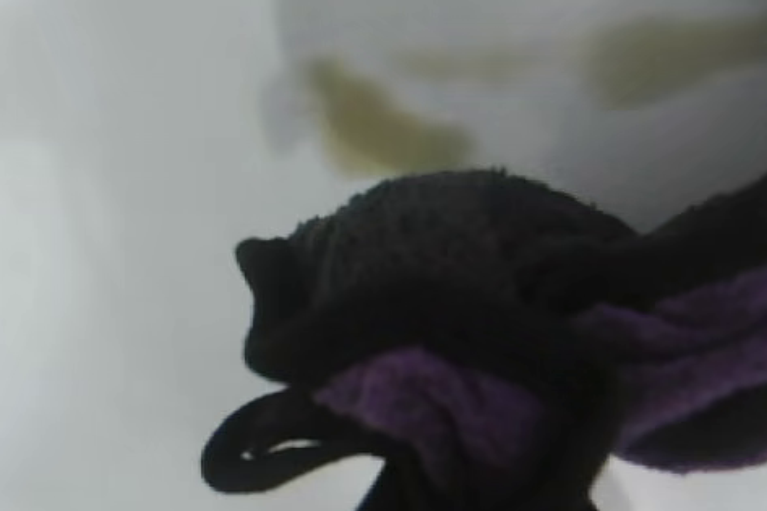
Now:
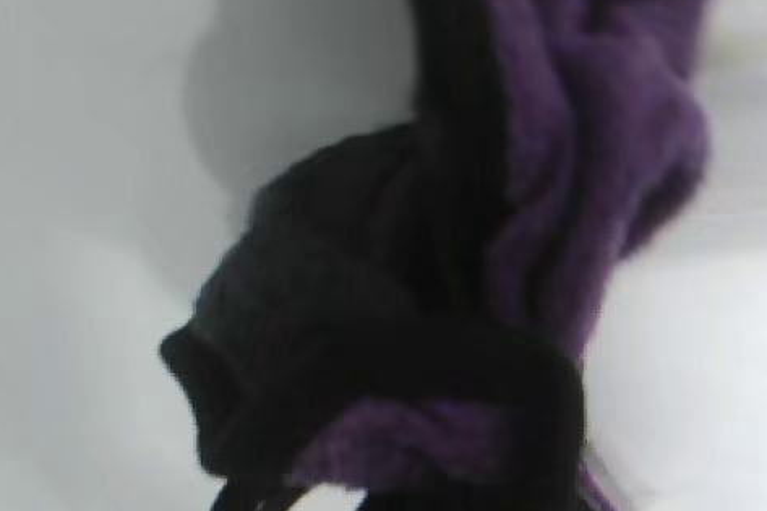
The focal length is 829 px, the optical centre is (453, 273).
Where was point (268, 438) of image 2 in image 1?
moved
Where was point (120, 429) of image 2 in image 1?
hidden
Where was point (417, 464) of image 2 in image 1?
on the gripper
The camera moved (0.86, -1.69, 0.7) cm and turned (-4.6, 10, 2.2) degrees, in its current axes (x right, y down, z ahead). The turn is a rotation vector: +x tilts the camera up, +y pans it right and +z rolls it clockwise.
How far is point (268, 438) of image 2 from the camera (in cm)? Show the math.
Match in image 1: it moved, so can't triangulate
Depth by eye ~ 10.7 cm
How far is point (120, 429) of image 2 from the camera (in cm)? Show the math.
Match in image 1: hidden, so can't triangulate
Depth by eye ~ 17.0 cm
